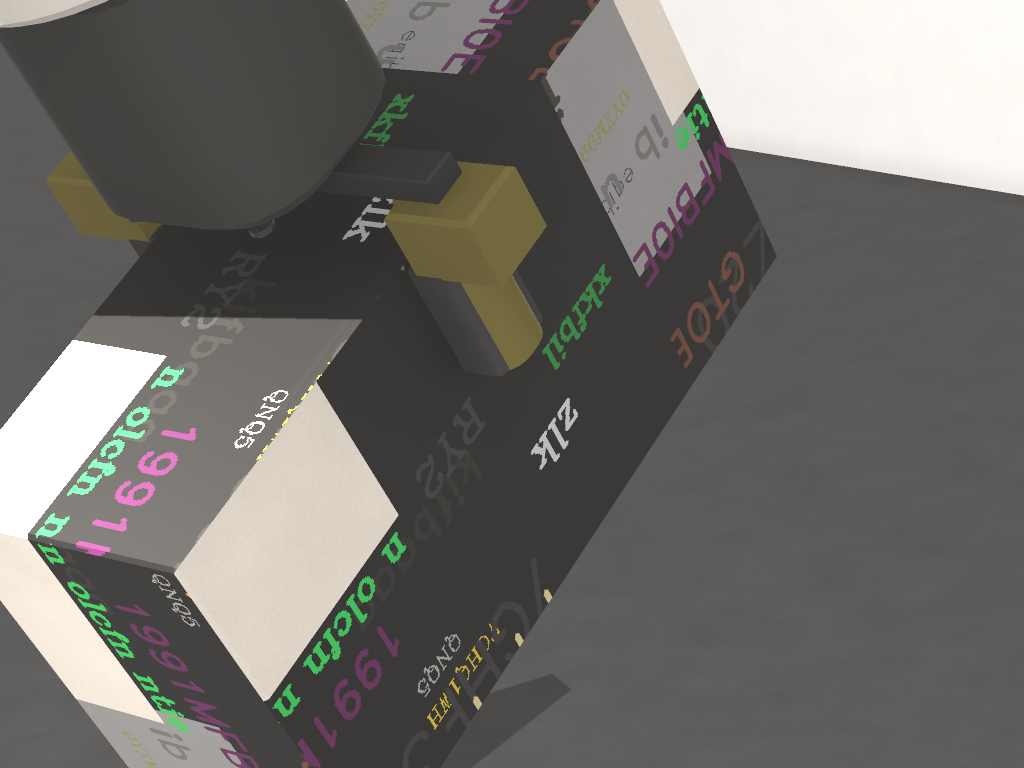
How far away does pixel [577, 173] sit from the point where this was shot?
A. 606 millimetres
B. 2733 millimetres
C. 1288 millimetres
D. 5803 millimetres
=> A
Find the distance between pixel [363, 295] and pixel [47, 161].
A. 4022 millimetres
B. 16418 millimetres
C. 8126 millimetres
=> A
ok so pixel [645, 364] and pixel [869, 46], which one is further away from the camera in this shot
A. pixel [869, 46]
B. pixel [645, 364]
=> A
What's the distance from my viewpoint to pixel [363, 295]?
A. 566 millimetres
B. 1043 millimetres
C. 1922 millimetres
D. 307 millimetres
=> A
